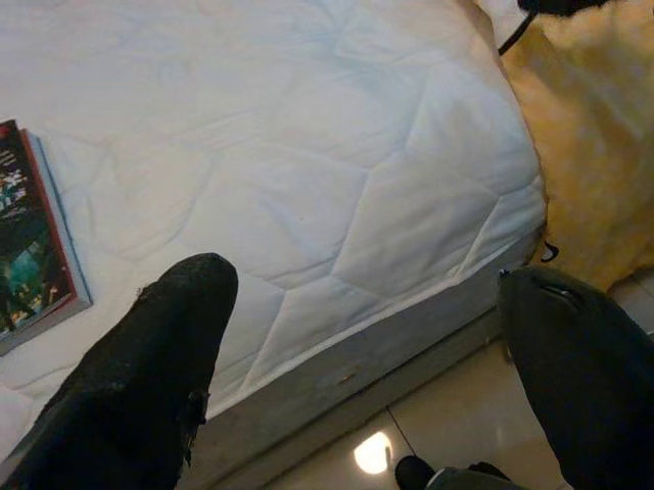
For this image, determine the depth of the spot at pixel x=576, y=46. 32.5 cm
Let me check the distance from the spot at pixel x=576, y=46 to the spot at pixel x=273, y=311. 31.4 cm
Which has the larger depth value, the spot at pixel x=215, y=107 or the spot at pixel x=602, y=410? The spot at pixel x=215, y=107
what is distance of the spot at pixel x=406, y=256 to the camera 34.0 cm
